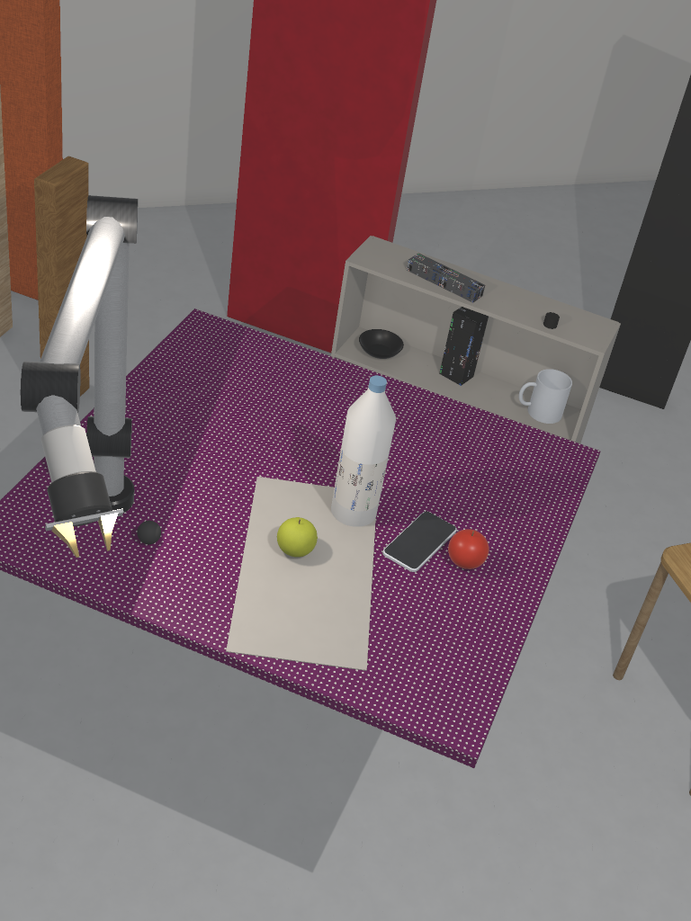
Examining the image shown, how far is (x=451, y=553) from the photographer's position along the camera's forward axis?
2.204 m

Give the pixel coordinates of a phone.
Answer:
(419, 541)

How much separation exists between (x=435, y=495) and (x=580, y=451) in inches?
14.75

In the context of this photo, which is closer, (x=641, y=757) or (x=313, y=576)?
(x=313, y=576)

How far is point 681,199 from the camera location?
3.754m

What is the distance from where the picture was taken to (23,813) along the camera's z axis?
8.784ft

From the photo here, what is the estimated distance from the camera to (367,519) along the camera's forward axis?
2.269m

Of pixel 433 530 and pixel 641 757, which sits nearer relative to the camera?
pixel 433 530

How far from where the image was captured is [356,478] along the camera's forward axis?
2196 millimetres

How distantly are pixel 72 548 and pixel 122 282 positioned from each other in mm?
519

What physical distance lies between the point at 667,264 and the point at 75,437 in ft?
8.911

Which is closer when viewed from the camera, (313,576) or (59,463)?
(59,463)

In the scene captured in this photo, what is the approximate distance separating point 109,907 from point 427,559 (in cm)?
104.5

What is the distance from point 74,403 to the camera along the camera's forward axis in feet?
5.497

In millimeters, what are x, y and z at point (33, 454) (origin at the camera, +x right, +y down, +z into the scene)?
(-928, -17, 3587)

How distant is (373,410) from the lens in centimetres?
211.6

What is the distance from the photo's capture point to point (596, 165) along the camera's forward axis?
5.443 metres

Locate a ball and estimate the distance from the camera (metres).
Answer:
(148,532), 2.138 metres

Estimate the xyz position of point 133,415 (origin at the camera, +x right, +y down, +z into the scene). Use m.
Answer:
(-0.429, -0.092, 2.440)
